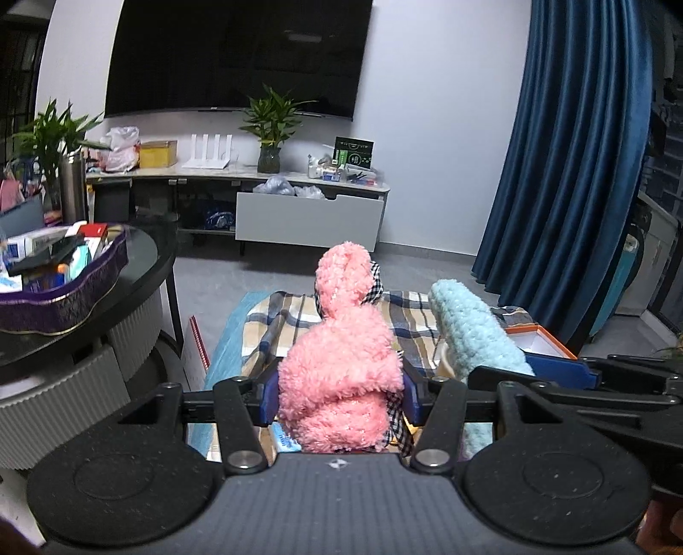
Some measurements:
The estimated depth of the spot at (408, 283) from the camera is 159 cm.
The estimated depth of the spot at (474, 81) from the camera is 137 cm.
The estimated depth of the spot at (357, 162) from the camera is 152 cm.
